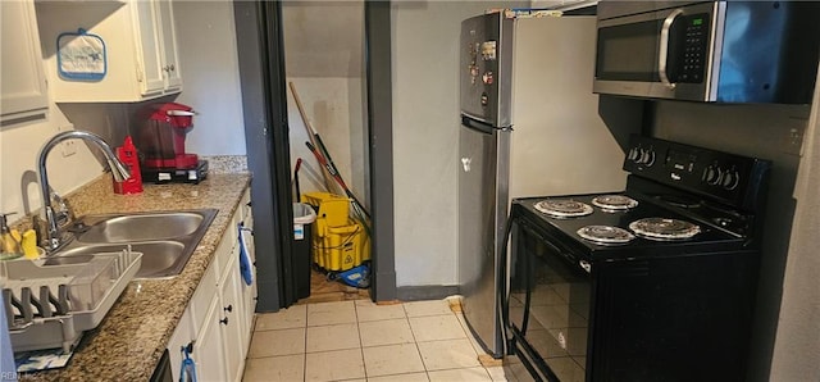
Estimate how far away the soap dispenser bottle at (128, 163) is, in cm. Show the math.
Edges: (126, 136), (132, 194)
Physical span ~ 26.8 cm
Span in pixels = sqrt((132 - 126)**2 + (194 - 136)**2) = 58 px
Focal length ~ 570 px
Depth = focal length * physical span / span in pixels = 570 * 26.8 / 58 = 263.4 cm
